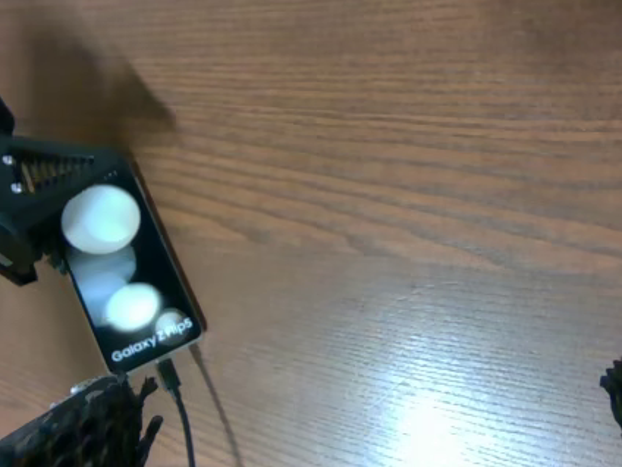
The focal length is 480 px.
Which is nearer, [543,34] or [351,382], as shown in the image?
[543,34]

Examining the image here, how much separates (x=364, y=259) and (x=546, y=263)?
114 mm

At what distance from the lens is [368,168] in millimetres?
313

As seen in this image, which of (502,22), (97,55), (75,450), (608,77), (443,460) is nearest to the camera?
(75,450)

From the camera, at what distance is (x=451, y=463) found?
0.297m

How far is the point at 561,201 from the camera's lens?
0.853ft

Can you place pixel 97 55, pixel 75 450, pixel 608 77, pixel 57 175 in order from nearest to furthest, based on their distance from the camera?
pixel 75 450
pixel 608 77
pixel 57 175
pixel 97 55

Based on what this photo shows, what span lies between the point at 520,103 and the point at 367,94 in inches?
3.81

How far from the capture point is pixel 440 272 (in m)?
0.294

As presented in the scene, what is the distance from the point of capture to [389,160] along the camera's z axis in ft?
1.004

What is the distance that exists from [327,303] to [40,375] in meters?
0.312

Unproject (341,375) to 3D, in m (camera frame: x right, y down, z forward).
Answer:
(0.022, 0.098, 0.330)

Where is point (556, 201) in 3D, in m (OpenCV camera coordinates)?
(0.142, -0.018, 0.261)

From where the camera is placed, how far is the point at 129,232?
1.178ft

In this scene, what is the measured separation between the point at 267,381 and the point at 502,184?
8.55 inches

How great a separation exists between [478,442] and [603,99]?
217 millimetres

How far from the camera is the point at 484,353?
28.4cm

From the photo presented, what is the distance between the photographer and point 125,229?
1.175 feet

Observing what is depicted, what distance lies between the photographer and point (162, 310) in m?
0.360

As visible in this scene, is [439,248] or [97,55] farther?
[97,55]

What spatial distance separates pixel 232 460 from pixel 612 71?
0.372 meters

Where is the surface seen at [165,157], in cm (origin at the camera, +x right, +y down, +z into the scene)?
(-11.5, -6.0, 39.1)

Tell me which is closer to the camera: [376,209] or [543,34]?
[543,34]
